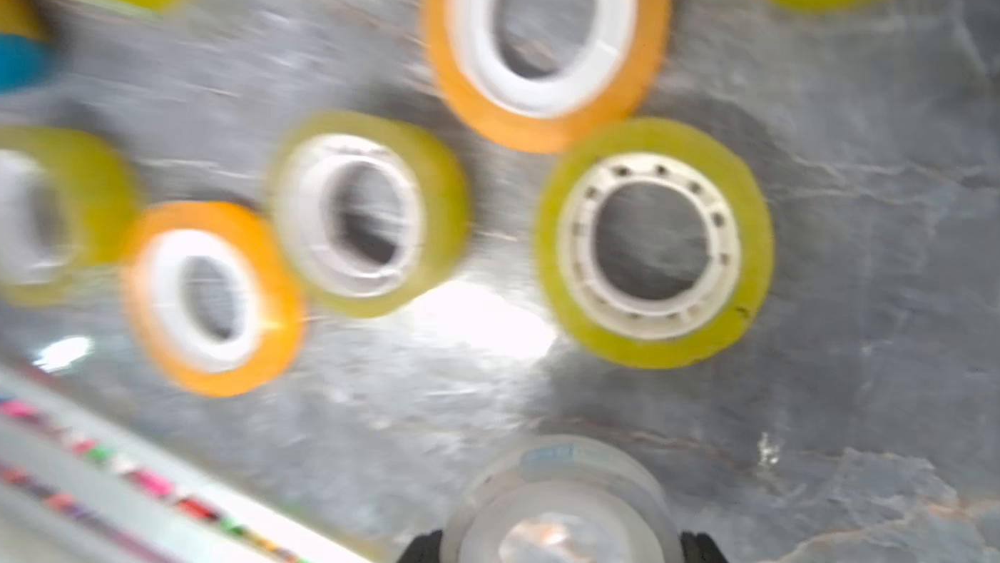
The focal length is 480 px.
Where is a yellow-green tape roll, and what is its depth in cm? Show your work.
Location: (31, 242)
Edges: (36, 306), (44, 127)
Apparent size = √((44 − 36)² + (306 − 127)²) = 179 px
Actual size ≈ 4.9 cm
Depth = focal length × actual size ÷ apparent size = 480 × 4.9 ÷ 179 = 13.1 cm
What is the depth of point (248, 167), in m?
0.134
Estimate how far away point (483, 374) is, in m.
0.132
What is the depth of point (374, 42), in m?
0.120
